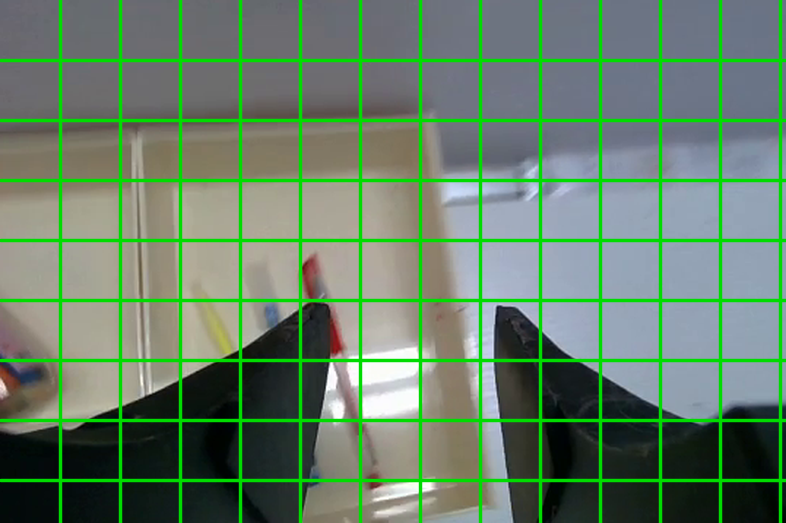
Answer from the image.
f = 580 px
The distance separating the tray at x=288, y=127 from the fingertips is 0.218 meters.
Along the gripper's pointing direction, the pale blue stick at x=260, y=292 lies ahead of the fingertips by 0.130 meters.
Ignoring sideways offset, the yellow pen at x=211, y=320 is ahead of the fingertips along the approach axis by 0.110 meters.
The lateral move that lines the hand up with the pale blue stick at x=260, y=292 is 0.104 meters left.
